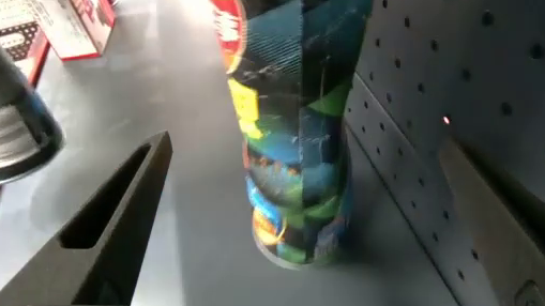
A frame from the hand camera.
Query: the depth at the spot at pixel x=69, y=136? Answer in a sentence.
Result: Seen from the camera, the spot at pixel x=69, y=136 lies at a depth of 13.5 in.
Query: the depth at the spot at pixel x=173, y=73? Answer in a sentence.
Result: Seen from the camera, the spot at pixel x=173, y=73 lies at a depth of 15.5 in.
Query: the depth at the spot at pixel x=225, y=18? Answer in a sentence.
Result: Seen from the camera, the spot at pixel x=225, y=18 lies at a depth of 4.3 in.
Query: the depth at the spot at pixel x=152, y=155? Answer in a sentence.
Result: Seen from the camera, the spot at pixel x=152, y=155 lies at a depth of 4.2 in.
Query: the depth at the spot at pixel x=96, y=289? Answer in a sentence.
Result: Seen from the camera, the spot at pixel x=96, y=289 lies at a depth of 2.8 in.
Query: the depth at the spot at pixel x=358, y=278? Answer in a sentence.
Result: Seen from the camera, the spot at pixel x=358, y=278 lies at a depth of 9.0 in.
